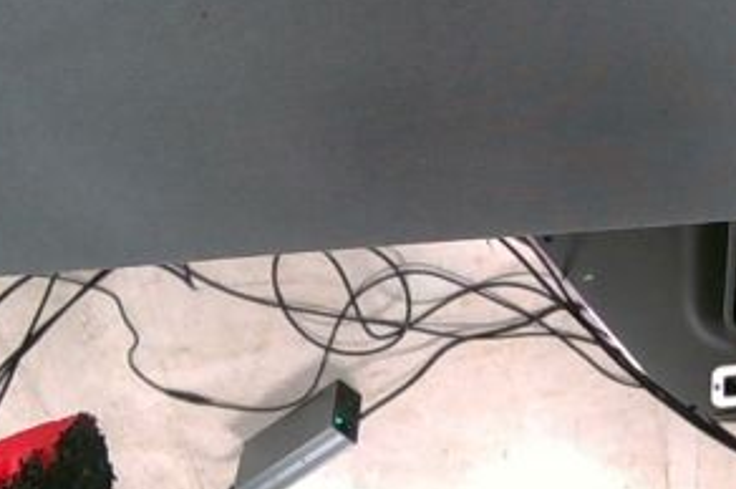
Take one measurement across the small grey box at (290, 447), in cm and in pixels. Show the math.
Actual size ≈ 22.5 cm
Endpoints: (234, 485), (358, 403)
Size in pixels = √((358 - 234)² + (485 - 403)²) = 149 px
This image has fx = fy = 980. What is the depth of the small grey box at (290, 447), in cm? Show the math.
Depth = focal length × actual size / size in pixels = 980 × 22.5 / 149 = 148.0 cm
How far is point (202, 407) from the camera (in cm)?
144.9
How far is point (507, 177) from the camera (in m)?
0.228
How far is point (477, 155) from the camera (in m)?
0.224
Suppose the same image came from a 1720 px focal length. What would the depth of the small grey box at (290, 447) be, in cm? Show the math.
Depth = focal length × actual size / size in pixels = 1720 × 22.5 / 149 = 259.7 cm
